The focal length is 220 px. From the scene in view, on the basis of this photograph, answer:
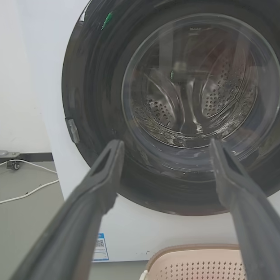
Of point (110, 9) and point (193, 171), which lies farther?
point (193, 171)

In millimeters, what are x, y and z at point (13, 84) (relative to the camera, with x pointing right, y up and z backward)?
(-552, 247, -1032)

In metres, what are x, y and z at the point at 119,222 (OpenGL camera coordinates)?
(-0.050, -0.204, -0.562)

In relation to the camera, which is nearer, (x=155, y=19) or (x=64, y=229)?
(x=64, y=229)

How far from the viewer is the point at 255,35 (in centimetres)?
34.3

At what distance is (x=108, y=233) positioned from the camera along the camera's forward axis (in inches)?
22.88

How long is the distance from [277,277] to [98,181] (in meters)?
0.06

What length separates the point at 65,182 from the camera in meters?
0.52

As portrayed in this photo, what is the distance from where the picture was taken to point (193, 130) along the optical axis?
19.44 inches

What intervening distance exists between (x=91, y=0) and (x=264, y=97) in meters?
0.36

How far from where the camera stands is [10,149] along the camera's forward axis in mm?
1206

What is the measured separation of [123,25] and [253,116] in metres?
0.32

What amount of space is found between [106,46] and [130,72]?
0.07 meters

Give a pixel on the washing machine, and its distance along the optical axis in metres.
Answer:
[38,66], 0.404 metres

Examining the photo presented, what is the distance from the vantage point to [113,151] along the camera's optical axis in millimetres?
101

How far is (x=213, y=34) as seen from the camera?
0.37m

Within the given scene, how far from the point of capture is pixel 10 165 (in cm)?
118.4

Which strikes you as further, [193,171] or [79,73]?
[193,171]
